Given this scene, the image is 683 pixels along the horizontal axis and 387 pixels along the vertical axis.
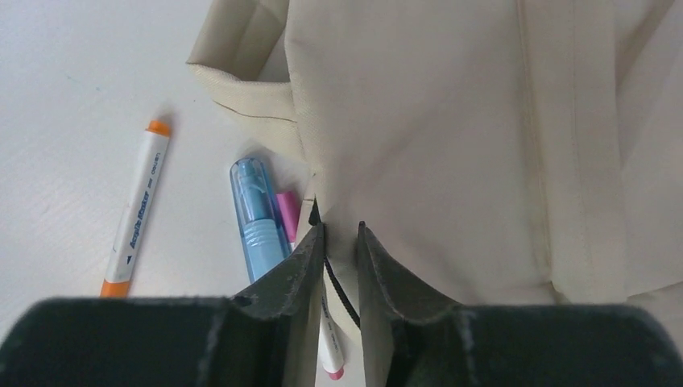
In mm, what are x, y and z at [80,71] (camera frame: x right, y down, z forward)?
(-147, -68, 191)

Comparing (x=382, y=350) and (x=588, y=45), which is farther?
(x=588, y=45)

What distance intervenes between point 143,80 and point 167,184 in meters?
0.061

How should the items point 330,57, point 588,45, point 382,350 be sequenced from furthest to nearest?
point 588,45
point 330,57
point 382,350

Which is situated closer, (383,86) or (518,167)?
(383,86)

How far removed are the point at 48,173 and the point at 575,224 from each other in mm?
308

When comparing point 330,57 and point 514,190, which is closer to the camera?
point 330,57

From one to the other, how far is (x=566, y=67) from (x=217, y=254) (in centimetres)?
23.6

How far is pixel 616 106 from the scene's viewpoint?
0.200m

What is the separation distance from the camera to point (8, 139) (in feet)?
0.612

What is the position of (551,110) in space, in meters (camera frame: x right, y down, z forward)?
(0.126, -0.051, 0.210)

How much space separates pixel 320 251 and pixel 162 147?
0.129 metres

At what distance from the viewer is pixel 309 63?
15.6 cm

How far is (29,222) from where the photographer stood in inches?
7.48

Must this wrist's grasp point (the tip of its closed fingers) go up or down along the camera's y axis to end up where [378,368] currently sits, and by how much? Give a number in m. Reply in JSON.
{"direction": "down", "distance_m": 0.019}

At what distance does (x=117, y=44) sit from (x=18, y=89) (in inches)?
2.23

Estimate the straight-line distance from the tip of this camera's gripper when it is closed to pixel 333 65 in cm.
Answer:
7.9

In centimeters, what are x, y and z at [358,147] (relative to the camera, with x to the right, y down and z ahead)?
(0.7, -2.3, 17.5)

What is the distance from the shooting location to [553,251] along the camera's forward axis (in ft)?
0.723

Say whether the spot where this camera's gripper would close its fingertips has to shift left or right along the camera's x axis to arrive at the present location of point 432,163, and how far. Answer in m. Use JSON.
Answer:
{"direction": "right", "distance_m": 0.056}

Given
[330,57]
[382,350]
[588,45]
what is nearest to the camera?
[382,350]

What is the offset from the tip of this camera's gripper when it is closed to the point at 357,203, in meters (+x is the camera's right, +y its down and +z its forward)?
(0.009, -0.011, 0.041)

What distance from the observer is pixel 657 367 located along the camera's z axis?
0.030 metres

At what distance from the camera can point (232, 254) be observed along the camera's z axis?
0.691 ft

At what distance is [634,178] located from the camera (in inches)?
8.45

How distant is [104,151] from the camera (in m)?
0.195

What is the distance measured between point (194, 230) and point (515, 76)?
220mm
